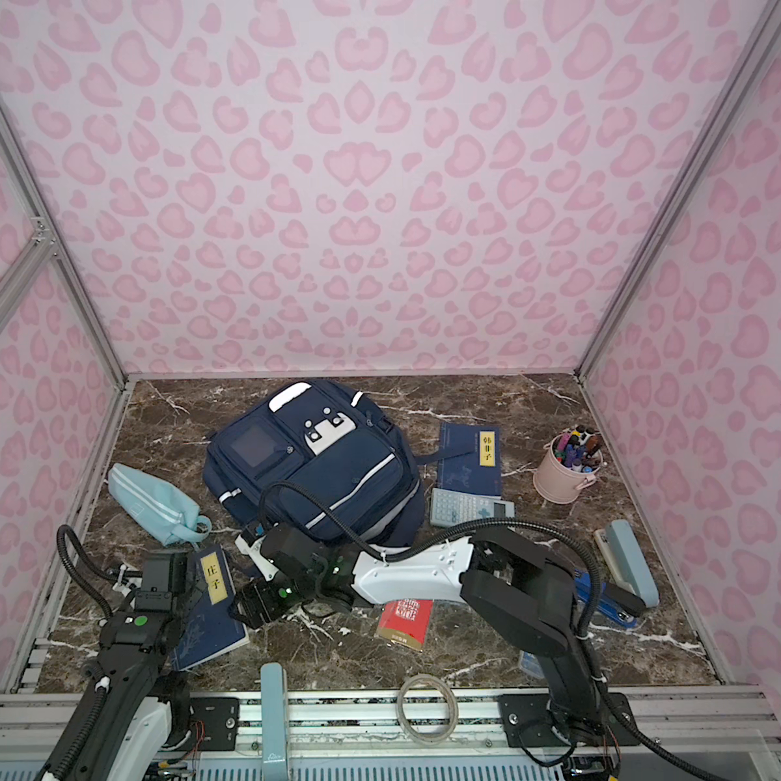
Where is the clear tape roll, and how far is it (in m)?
(455, 709), 0.742 m
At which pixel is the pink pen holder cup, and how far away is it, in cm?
(573, 463), 90.3 cm
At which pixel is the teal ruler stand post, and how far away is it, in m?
(274, 678), 0.740 m
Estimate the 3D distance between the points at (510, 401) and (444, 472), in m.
0.289
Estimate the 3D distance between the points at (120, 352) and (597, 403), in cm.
120.6
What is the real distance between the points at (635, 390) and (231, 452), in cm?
89.9
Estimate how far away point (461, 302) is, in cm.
112.0
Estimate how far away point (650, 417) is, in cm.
104.5
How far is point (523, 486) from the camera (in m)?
1.023
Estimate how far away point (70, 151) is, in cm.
86.0
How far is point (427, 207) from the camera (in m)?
0.946
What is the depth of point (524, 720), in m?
0.747
